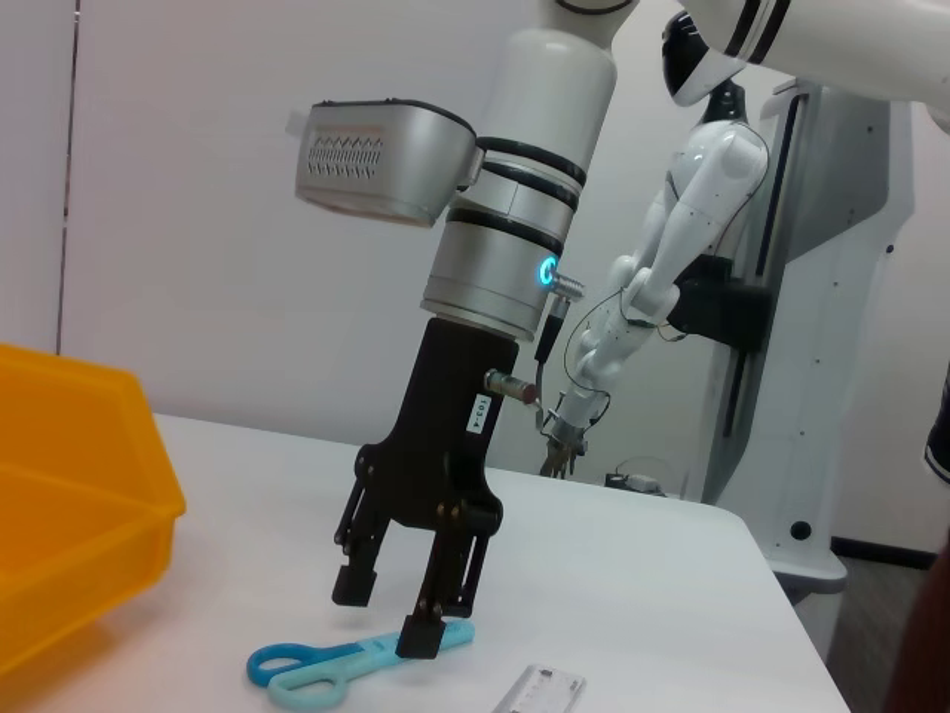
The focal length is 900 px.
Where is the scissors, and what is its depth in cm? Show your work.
Pixel: (337, 664)
Edge pixels: (252, 680), (379, 669)
Apparent size = sqrt((379 - 252)^2 + (680 - 669)^2) = 127 px
Real size: about 5.9 cm
Depth = focal length * real size / apparent size = 900 * 5.9 / 127 = 41.8 cm
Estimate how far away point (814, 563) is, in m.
1.955
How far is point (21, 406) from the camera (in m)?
0.459
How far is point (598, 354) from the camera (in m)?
1.916
